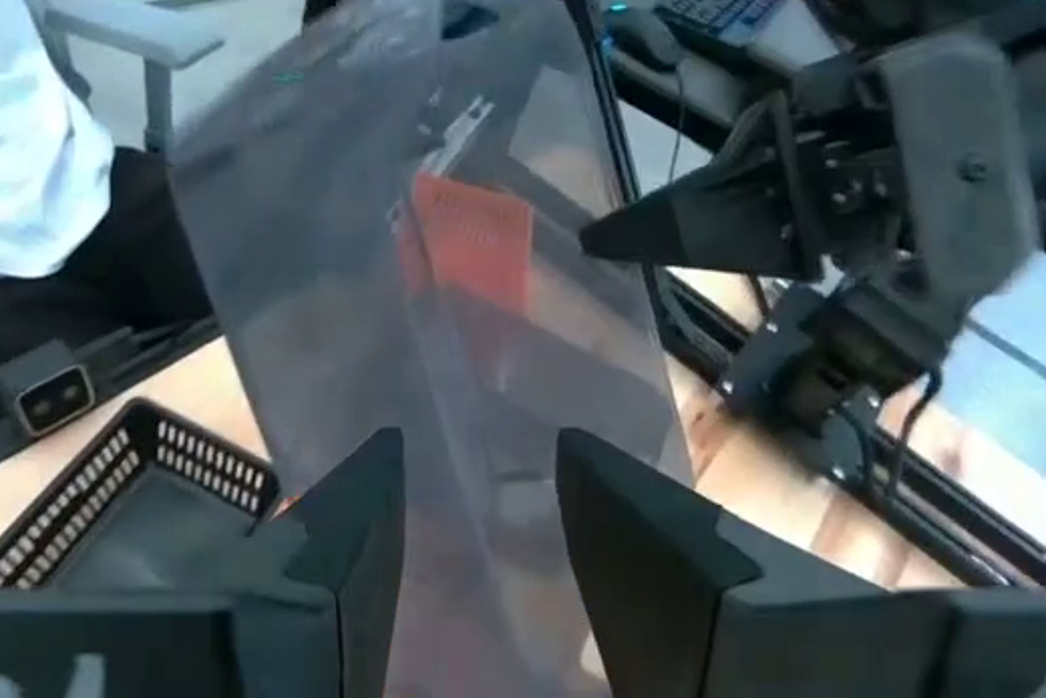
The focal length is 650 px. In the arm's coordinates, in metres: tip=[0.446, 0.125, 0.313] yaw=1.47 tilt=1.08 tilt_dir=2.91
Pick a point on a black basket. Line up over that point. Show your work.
Black basket: at (161, 493)
Spot straight below the gripper: below the picture
Gap right in the picture ≈ -0.108 m
Gap up in the picture ≈ 0.139 m
Picture right, in the arm's axes = (cos(yaw), sin(yaw)) = (cos(1.47), sin(1.47)) = (0.101, 0.995)
Picture up, in the arm's axes = (-sin(yaw), cos(yaw)) = (-0.995, 0.101)
Move = gap right × picture right + gap up × picture up = -0.108 × (0.101, 0.995) + 0.139 × (-0.995, 0.101) = (-0.149, -0.093) m
Goal = tip + move = (0.446, 0.125) + (-0.149, -0.093) = (0.297, 0.032) m
Distance to move = √((-0.149)² + (-0.093)²) = 0.176 m
Lined up before the move (within 0.02 m)? 0.176 ≥ 0.02, so no
